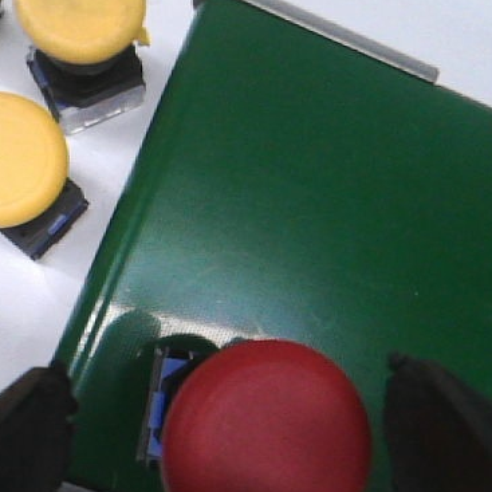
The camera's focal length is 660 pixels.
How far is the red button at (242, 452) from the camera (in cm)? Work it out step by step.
True size ≈ 3.5 cm
Edge pixels: (164, 452), (370, 452)
Size in pixels = 370 - 164 = 206 px
Depth = focal length × true size / size in pixels = 660 × 3.5 / 206 = 11.2 cm
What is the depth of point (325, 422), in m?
0.11
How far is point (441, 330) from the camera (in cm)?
20.3
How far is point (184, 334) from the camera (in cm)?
19.0
